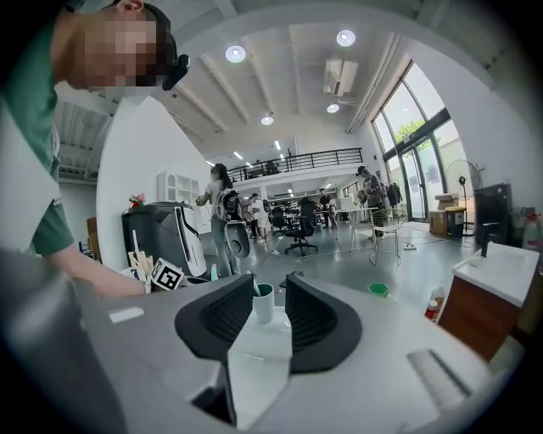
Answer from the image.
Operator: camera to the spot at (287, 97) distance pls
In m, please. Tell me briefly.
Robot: The depth of the spot at (287, 97) is 4.39 m.
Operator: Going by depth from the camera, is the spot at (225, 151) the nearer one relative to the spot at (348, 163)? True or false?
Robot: False.
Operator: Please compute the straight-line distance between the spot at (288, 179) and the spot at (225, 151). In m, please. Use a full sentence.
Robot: The straight-line distance between the spot at (288, 179) and the spot at (225, 151) is 4.03 m.
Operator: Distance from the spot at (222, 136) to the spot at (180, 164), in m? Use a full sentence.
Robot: The distance from the spot at (180, 164) to the spot at (222, 136) is 5.09 m.
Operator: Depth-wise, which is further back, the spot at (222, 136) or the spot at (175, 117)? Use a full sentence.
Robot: When the spot at (222, 136) and the spot at (175, 117) are compared by camera distance, the farther is the spot at (222, 136).
